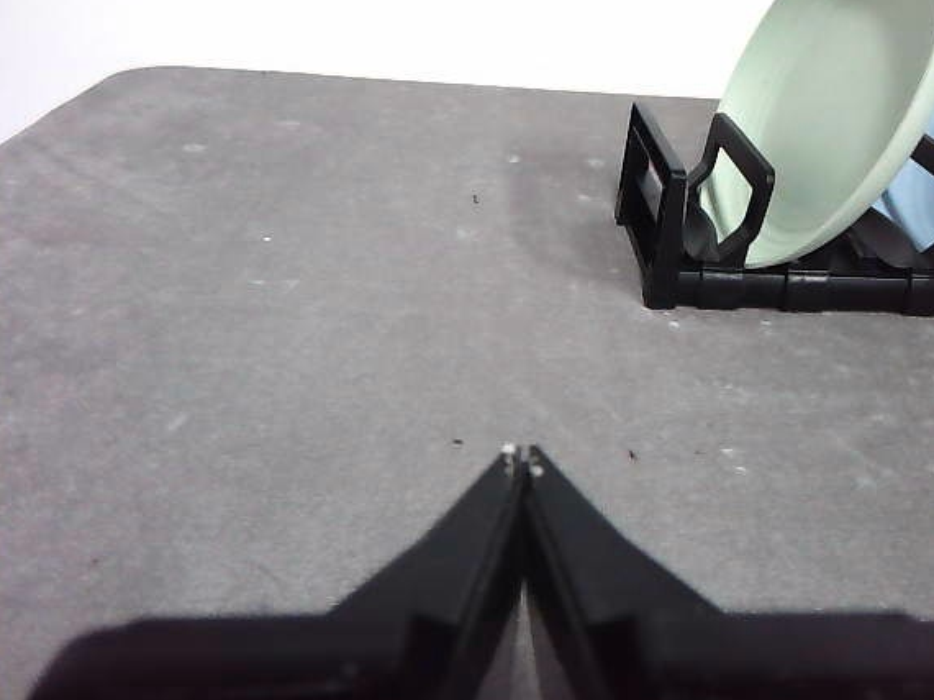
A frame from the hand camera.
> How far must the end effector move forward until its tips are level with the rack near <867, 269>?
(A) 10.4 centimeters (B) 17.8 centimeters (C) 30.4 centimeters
C
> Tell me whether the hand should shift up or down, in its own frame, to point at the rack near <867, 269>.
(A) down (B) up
A
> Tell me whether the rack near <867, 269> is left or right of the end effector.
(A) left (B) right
B
